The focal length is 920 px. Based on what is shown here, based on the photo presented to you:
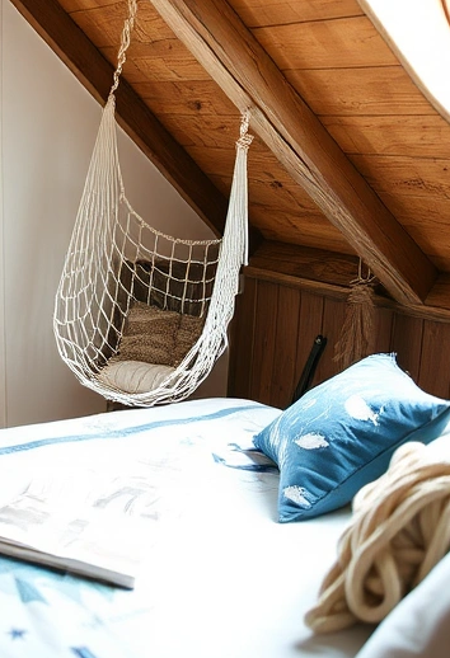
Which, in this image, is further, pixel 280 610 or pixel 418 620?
pixel 280 610

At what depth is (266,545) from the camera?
5.57 ft

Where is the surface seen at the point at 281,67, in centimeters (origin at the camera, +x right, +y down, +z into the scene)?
(15, -70, 246)

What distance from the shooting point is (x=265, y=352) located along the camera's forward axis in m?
3.55

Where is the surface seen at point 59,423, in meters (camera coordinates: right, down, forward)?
(-0.41, 0.23, 2.29)

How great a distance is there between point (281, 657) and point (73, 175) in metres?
2.46

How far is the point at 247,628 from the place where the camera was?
143 cm

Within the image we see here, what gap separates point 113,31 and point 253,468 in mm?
1697

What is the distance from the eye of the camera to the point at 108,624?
1415 mm

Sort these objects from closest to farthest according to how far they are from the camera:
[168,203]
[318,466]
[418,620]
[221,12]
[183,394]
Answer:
[418,620], [318,466], [221,12], [183,394], [168,203]

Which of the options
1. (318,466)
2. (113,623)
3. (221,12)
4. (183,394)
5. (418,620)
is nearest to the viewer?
(418,620)

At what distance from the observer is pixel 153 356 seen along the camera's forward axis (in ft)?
10.6

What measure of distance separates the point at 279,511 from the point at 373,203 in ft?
3.96

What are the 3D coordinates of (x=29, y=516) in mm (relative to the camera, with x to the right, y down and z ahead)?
(-364, 346, 1713)

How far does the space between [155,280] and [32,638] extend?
2268mm

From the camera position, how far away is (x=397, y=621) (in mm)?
1223

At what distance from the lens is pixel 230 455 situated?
211 centimetres

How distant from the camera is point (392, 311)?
3.03m

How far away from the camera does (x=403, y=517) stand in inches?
54.9

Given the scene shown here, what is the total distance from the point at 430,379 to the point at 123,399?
3.11ft

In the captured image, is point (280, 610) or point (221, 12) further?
point (221, 12)

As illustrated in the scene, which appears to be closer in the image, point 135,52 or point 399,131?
point 399,131

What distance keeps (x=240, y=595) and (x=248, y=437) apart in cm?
73
